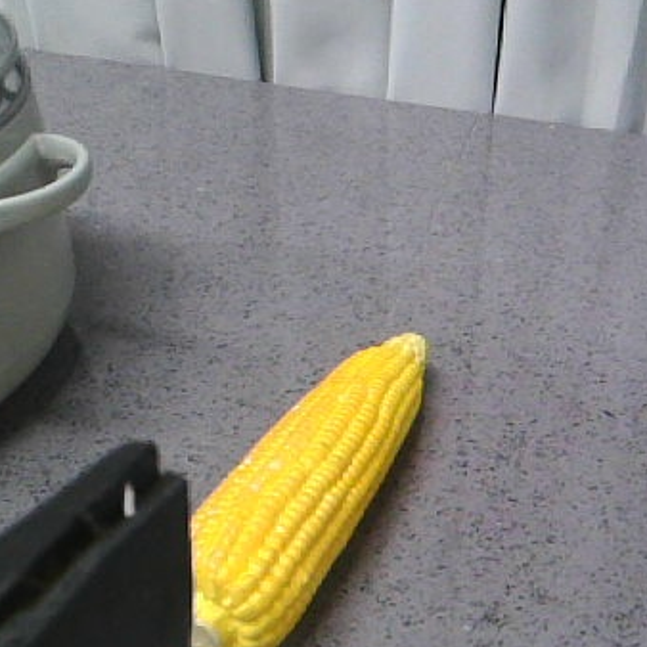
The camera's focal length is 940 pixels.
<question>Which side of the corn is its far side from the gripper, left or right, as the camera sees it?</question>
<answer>left</answer>
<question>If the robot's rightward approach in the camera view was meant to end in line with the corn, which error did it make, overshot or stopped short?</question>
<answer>overshot</answer>
